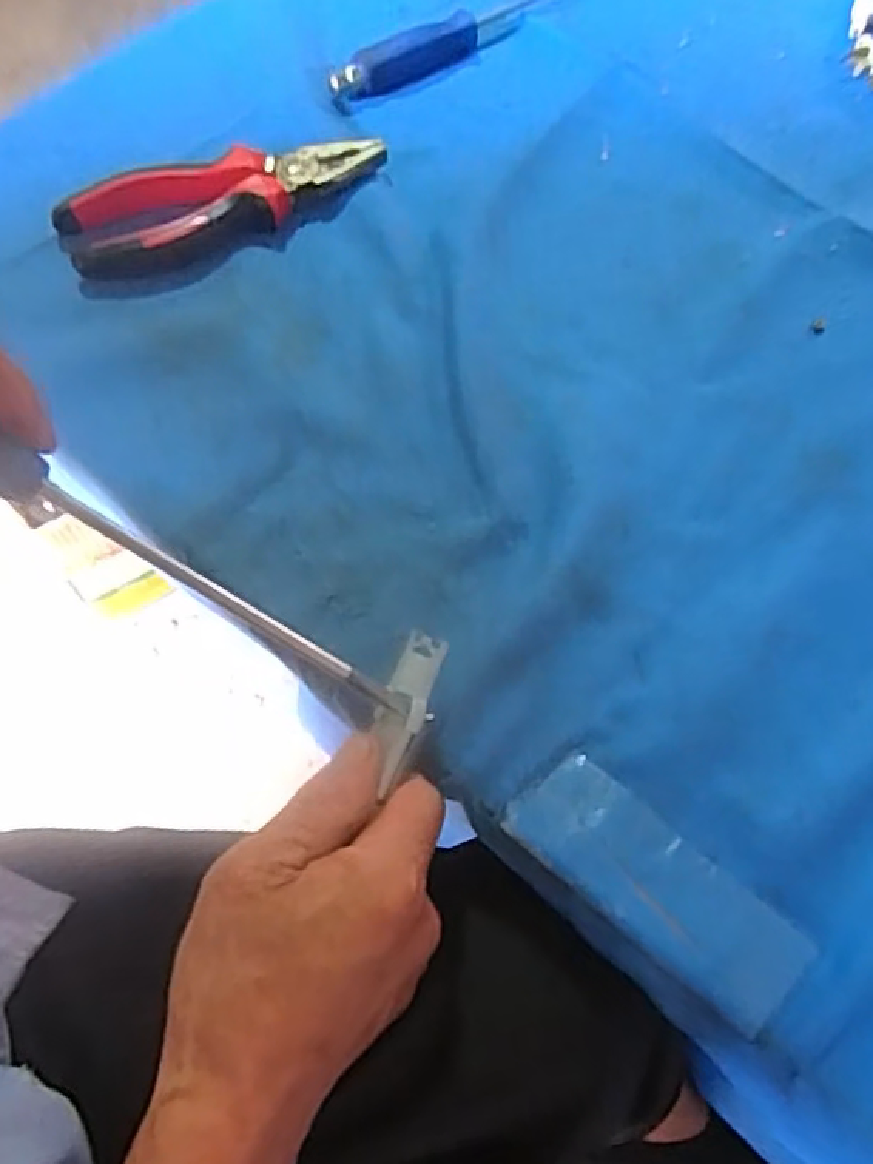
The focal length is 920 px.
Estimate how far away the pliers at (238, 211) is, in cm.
45.2
